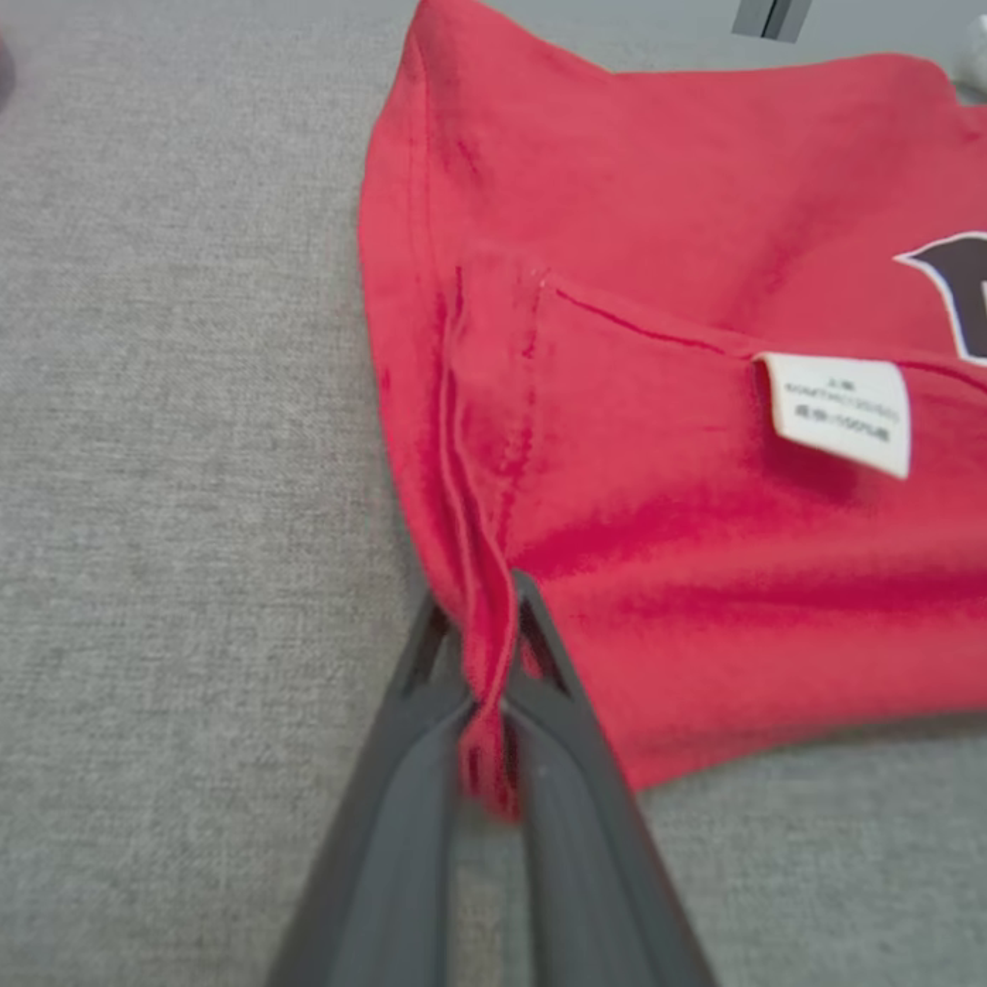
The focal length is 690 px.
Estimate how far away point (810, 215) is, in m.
0.187
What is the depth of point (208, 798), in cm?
9.8
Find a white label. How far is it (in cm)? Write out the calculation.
Position in the image: (836, 398)
Edges: (772, 409), (909, 421)
Span in the image = sqrt((909 - 772)**2 + (421 - 409)**2) = 138 px
Physical span ~ 2.7 cm
Depth = focal length * physical span / span in the image = 690 * 2.7 / 138 = 13.5 cm
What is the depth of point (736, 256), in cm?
17.2
